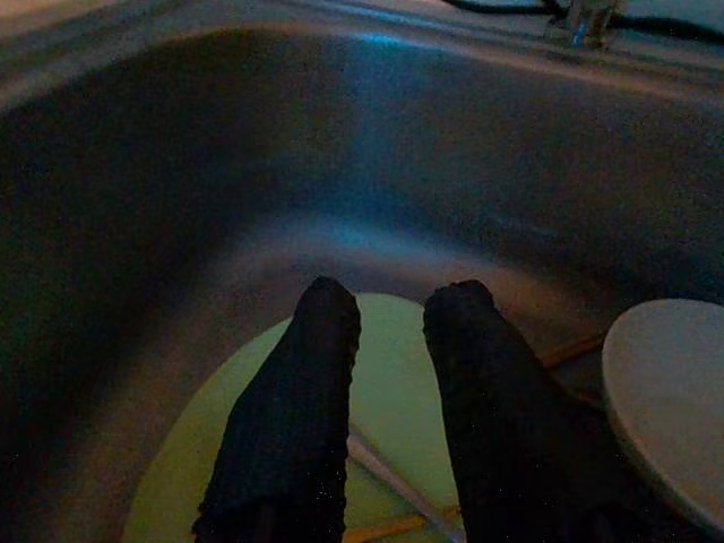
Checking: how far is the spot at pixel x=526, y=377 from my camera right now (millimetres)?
approximately 68 millimeters

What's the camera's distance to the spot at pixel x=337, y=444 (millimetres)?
approximately 63 millimeters

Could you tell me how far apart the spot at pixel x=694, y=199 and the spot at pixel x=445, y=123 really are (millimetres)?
approximately 175 millimeters

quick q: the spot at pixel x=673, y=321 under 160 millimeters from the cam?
no

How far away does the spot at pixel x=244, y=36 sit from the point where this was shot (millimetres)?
approximately 280 millimeters

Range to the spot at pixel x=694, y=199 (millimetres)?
approximately 303 millimeters

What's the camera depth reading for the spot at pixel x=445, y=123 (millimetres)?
approximately 317 millimeters

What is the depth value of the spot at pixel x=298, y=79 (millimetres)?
approximately 305 millimeters

